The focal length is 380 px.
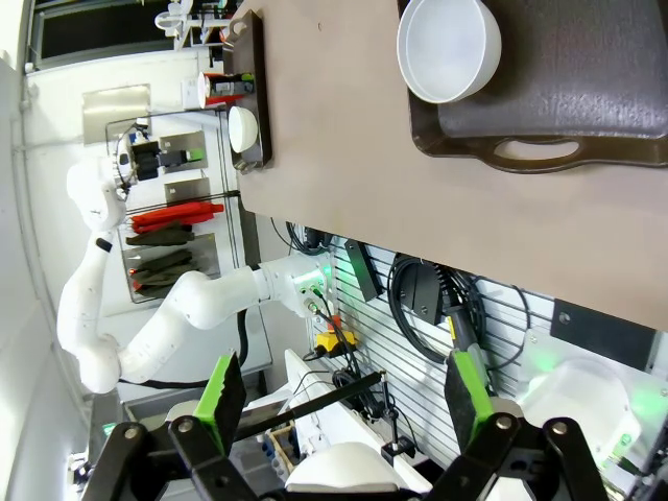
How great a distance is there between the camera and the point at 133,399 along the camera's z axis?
360.6 cm

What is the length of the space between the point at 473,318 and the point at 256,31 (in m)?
0.747

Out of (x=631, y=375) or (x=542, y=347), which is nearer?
(x=631, y=375)

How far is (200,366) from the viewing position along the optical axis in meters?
4.029

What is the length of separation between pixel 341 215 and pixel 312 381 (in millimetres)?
688

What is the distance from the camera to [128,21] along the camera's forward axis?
2864 mm

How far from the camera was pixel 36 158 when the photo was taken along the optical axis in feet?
9.206

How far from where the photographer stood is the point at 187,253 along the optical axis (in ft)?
13.556

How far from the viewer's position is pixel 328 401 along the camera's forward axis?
67.4 centimetres

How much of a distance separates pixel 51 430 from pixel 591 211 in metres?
4.026

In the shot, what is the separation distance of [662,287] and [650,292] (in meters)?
0.011

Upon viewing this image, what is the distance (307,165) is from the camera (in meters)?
0.689

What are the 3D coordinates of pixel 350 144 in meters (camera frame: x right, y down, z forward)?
(0.023, -0.171, 0.550)

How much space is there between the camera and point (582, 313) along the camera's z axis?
391mm

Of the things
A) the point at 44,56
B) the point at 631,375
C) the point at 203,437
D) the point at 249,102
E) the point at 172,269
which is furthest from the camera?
the point at 172,269

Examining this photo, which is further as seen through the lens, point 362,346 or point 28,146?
point 28,146

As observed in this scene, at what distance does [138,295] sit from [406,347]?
394.9 cm

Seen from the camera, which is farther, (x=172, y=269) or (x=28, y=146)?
(x=172, y=269)

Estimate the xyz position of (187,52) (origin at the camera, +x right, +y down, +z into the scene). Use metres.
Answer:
(-1.496, -2.087, 3.243)

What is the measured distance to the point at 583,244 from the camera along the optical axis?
0.876 ft

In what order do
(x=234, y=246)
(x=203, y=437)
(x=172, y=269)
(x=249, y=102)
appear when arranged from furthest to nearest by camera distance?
(x=234, y=246)
(x=172, y=269)
(x=249, y=102)
(x=203, y=437)

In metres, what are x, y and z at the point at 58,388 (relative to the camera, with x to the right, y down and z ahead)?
(-2.877, 1.358, 3.033)

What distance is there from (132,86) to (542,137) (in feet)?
12.851
